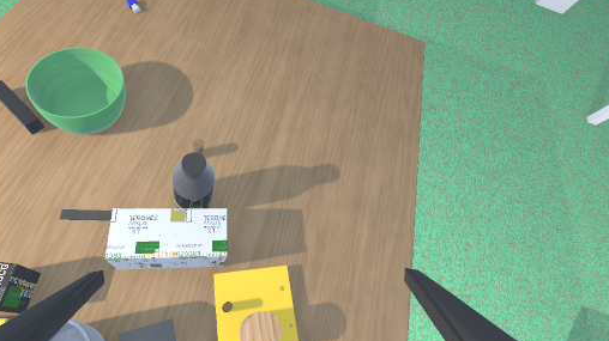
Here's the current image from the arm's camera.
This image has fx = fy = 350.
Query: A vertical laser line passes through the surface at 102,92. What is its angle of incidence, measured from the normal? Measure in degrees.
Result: 1
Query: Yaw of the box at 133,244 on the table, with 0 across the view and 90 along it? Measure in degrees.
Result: 6
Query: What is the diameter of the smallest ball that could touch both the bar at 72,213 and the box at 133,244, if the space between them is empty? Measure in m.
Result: 0.012
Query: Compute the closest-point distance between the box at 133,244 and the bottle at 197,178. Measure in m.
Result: 0.010
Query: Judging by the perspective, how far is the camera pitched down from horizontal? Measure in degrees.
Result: 61
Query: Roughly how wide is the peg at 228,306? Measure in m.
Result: 0.012
